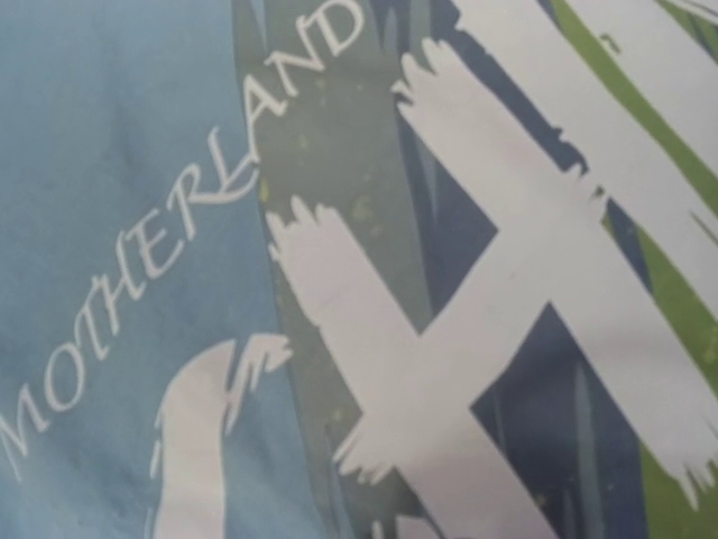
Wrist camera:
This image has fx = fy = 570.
- distance from camera to the surface at (563, 151): 12.3 cm.
- the surface at (690, 297) / the surface at (610, 63) distance: 5.8 cm.
- the surface at (57, 65) depth: 15.6 cm.
